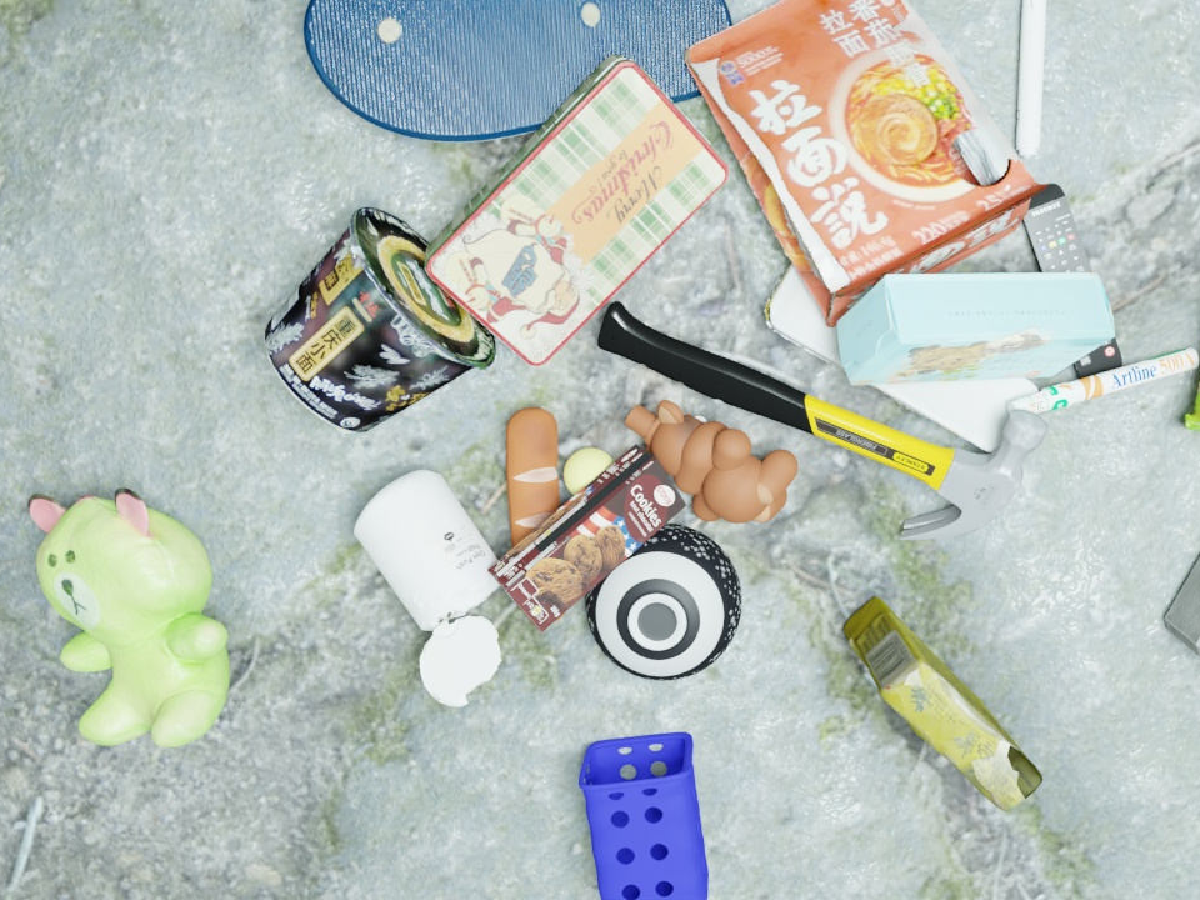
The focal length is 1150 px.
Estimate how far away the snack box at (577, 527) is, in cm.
83.3
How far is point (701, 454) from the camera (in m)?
0.815
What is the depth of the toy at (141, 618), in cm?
86.8
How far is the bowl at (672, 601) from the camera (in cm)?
85.9
